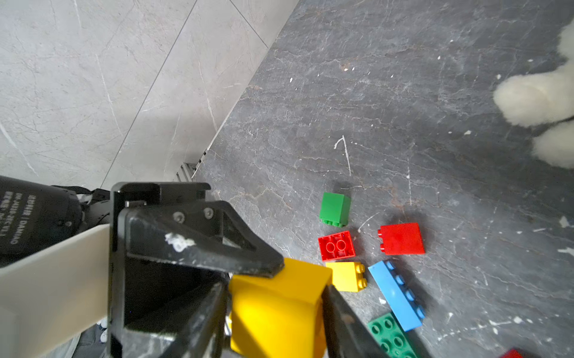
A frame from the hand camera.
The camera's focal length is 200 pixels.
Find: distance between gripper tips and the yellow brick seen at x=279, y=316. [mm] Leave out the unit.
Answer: 14
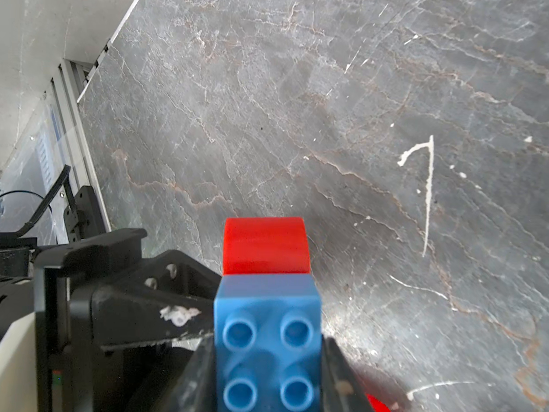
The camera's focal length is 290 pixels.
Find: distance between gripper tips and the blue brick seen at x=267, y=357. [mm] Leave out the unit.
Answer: 17
